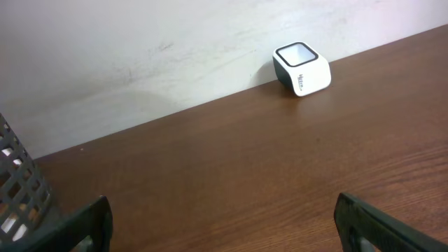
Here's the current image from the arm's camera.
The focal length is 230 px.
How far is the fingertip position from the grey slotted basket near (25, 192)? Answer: About 38.6 centimetres.
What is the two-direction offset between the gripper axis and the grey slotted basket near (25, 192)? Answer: Left: 29.7 centimetres, down: 16.4 centimetres.
